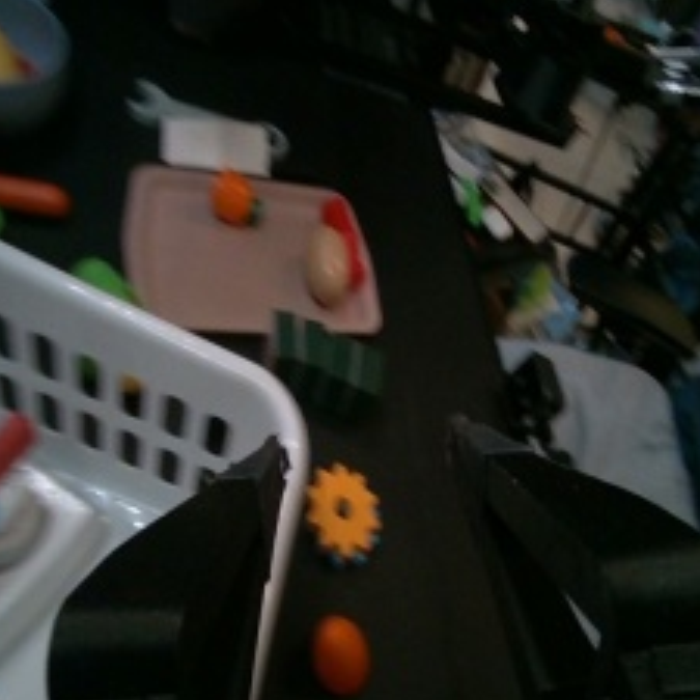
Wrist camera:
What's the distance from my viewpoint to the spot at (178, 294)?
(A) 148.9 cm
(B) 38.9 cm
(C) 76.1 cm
B
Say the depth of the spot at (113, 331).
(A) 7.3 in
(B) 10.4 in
B
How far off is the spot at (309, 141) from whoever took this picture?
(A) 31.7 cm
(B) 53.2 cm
B
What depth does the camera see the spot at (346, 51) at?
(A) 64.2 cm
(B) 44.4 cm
A
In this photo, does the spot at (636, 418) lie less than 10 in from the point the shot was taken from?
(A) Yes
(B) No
B
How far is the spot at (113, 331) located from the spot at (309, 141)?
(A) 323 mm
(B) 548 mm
A
